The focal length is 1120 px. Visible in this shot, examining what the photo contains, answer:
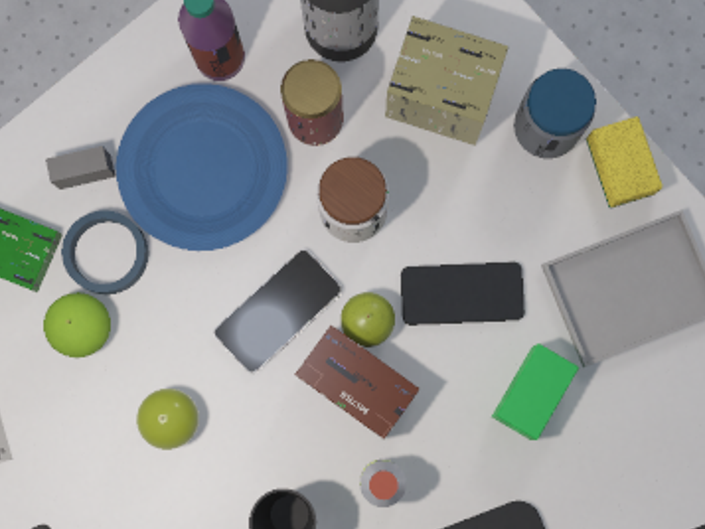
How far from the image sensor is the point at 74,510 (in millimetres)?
1271

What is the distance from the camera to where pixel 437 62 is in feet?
4.077

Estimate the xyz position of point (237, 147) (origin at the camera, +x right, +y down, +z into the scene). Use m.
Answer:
(-0.134, -0.138, 1.328)

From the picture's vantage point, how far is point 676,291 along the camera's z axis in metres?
1.299

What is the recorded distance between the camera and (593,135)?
1294mm

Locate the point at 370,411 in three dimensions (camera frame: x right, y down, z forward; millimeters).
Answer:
(19, 160, 1214)

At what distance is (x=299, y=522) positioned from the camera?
126.2 centimetres

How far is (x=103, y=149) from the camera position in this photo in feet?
4.241

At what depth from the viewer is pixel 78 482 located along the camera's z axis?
1.275 metres

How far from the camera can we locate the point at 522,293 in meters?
1.295

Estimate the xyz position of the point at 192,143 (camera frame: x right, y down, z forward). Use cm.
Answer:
(-18.8, -14.2, 132.9)

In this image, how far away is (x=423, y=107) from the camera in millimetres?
1250
